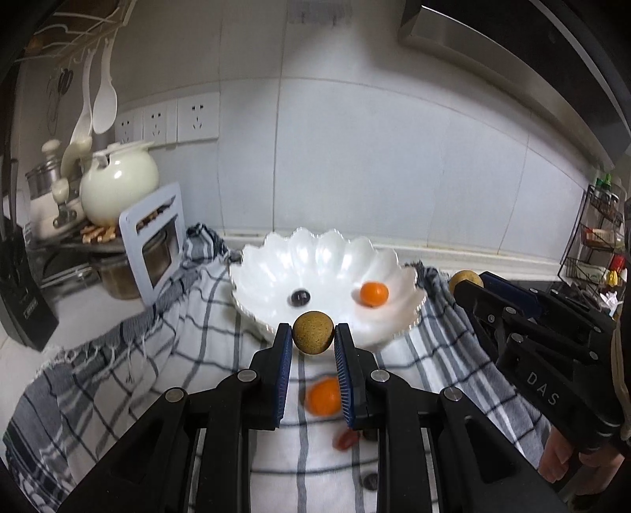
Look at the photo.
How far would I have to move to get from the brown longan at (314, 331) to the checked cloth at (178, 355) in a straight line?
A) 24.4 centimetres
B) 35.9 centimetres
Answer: A) 24.4 centimetres
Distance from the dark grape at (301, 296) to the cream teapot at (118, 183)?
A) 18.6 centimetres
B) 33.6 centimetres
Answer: B) 33.6 centimetres
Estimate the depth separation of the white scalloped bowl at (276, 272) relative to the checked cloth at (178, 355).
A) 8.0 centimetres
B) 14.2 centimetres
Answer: B) 14.2 centimetres
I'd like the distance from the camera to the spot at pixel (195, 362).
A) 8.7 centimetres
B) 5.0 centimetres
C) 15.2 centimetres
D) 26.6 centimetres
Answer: D) 26.6 centimetres
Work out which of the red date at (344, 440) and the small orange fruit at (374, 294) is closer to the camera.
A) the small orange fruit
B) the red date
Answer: B) the red date
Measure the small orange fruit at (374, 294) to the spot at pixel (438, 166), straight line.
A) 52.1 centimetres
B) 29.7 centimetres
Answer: B) 29.7 centimetres
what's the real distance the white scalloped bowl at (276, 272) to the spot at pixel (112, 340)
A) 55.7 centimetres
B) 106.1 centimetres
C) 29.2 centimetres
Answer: C) 29.2 centimetres
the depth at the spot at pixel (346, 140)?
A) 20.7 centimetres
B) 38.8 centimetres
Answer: B) 38.8 centimetres
